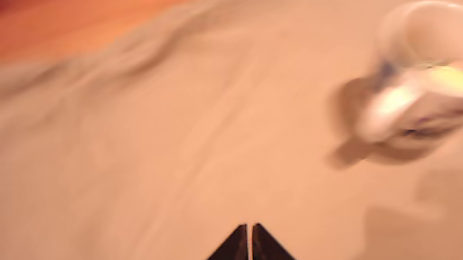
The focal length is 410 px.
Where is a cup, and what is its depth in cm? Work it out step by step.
Location: (448, 66)
Edge pixels: (428, 146), (457, 4)
Size in the image = √((457 − 428)² + (146 − 4)²) = 145 px
Physical size ≈ 9.9 cm
Distance from the camera = focal length × physical size / size in the image = 410 × 9.9 / 145 = 28.0 cm
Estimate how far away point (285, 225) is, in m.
0.276
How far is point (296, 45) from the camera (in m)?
0.358
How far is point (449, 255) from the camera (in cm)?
27.2
